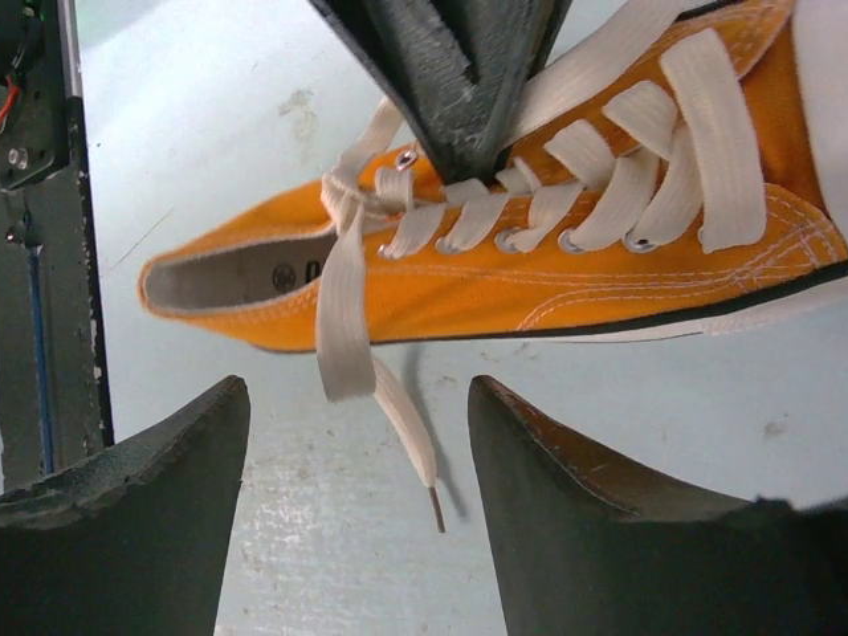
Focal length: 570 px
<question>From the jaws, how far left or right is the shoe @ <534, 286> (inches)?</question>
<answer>1.8 right</answer>
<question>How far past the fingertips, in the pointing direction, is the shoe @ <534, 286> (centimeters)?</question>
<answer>1.8</answer>
